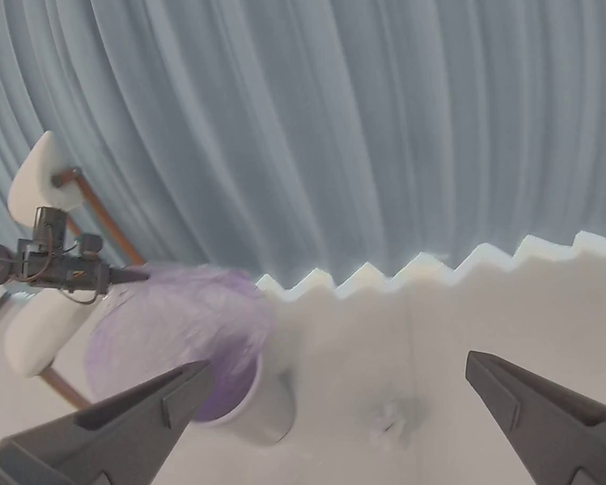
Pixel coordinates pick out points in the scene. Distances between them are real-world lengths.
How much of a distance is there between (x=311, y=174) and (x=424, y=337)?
1.721ft

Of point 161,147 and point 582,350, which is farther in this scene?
point 161,147

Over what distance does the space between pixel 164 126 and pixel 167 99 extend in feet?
0.255

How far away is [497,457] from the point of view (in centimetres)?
37.6

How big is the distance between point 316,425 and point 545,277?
748 millimetres

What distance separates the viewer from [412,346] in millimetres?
655

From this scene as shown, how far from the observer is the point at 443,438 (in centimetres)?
45.8

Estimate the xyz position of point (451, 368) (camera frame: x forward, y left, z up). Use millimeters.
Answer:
(565, -344, -306)

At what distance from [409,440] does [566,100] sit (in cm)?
86.1

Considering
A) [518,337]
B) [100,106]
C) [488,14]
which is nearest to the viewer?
[488,14]

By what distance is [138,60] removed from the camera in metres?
0.607

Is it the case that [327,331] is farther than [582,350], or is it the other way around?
[327,331]

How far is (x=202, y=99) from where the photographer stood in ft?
2.062

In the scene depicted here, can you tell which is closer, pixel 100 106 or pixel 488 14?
pixel 488 14

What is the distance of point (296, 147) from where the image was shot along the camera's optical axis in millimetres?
663

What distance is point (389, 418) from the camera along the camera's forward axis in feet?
1.642

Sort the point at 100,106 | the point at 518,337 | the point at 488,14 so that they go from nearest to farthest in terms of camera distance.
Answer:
the point at 488,14 → the point at 518,337 → the point at 100,106

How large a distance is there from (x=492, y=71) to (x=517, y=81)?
0.062m

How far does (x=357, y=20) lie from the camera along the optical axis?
1.522 feet

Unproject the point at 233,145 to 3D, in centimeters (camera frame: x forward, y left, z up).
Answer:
(71.8, 19.2, 26.0)

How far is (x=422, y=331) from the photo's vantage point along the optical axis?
673mm

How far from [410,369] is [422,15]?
0.794 metres

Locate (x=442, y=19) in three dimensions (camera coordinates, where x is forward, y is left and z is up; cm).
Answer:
(40.1, -26.4, 44.5)
